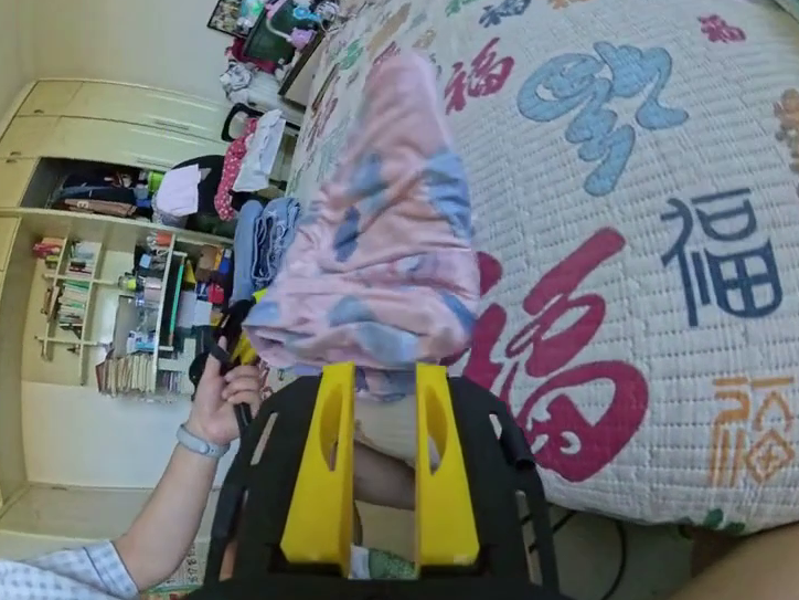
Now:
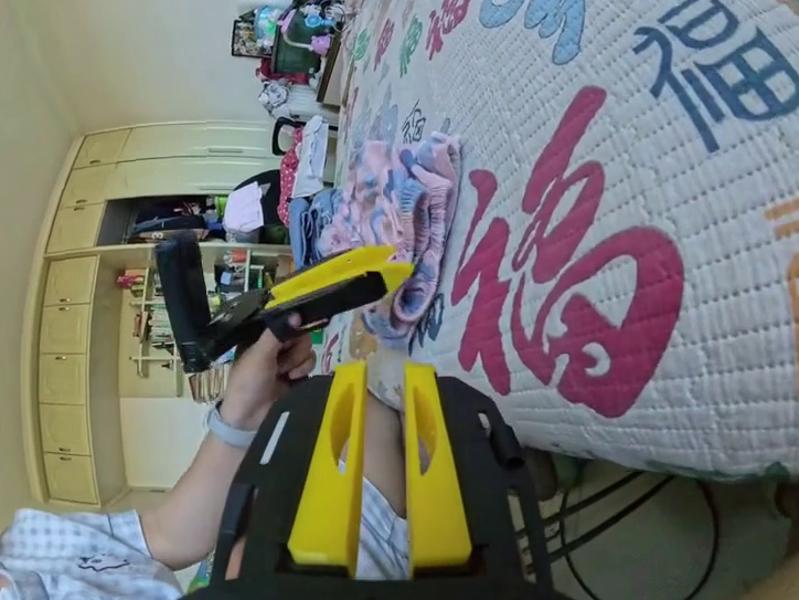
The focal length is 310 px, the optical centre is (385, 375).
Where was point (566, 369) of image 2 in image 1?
[544, 445]
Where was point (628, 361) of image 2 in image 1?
[594, 449]
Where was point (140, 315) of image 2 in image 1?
[51, 290]
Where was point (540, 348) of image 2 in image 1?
[524, 425]
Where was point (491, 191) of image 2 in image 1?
[494, 278]
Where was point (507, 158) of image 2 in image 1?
[517, 255]
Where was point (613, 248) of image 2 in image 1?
[600, 370]
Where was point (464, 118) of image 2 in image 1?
[476, 195]
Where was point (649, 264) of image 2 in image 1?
[624, 390]
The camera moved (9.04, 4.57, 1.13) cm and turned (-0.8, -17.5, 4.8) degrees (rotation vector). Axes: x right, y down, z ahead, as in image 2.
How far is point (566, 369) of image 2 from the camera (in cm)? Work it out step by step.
In image 1: (544, 445)
Lens distortion: too large to triangulate
Depth by eye ≈ 17.9 cm
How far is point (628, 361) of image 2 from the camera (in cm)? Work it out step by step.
In image 1: (594, 449)
Lens distortion: too large to triangulate
Depth by eye ≈ 13.6 cm
